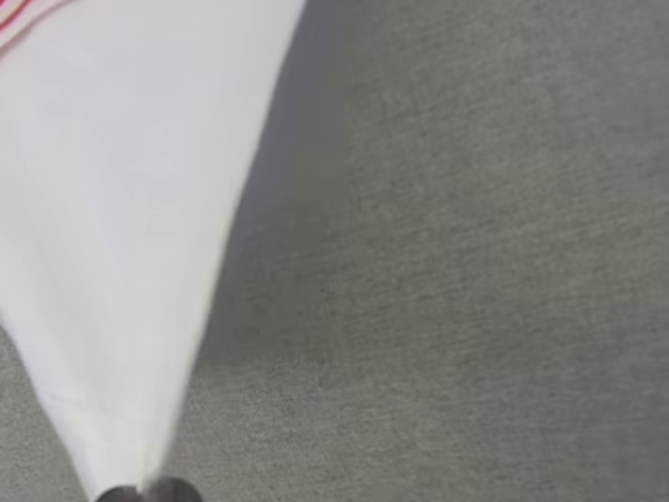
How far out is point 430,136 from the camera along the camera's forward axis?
17.1 cm

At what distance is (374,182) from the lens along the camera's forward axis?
0.577 feet

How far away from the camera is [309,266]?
0.184m

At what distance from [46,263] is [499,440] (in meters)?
0.102

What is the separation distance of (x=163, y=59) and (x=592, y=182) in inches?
3.24

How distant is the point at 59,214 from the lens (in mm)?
151

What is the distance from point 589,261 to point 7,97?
0.389 feet

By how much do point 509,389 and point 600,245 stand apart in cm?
3.4

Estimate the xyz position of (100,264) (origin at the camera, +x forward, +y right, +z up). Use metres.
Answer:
(0.145, -0.042, -0.002)

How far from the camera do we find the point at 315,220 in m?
0.182

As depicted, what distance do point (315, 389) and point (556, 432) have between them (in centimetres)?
5.1

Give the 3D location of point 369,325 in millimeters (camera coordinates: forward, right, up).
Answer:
(183, 7, -16)

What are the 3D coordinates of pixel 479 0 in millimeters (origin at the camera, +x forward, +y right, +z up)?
(165, 25, 45)

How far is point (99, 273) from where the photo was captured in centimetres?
14.4

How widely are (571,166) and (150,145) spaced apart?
7.7 cm

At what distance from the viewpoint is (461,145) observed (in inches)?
6.69

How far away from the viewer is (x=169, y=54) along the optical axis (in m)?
0.157

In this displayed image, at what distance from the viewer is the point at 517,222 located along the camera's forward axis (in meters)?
0.170
